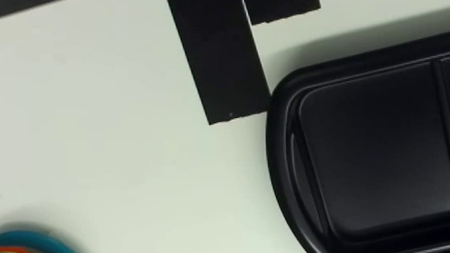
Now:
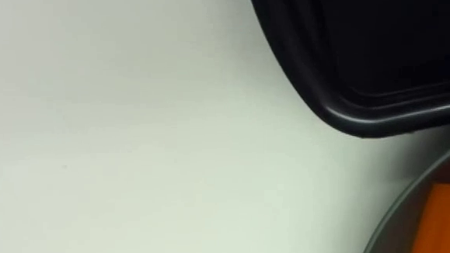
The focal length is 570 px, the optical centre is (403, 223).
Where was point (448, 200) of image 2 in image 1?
out of view
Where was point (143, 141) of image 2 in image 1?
out of view
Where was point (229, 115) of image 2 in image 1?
out of view
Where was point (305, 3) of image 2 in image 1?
[311, 198]
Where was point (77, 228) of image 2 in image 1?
out of view
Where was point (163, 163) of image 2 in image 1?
out of view
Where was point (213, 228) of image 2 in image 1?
out of view
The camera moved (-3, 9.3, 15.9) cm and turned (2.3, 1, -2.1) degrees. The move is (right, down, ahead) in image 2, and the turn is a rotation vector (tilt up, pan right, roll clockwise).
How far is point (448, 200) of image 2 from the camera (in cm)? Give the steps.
Same point in image 1: out of view, so can't triangulate
Estimated depth ≈ 24.3 cm
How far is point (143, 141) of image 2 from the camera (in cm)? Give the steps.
Same point in image 1: out of view, so can't triangulate
Estimated depth ≈ 28.1 cm
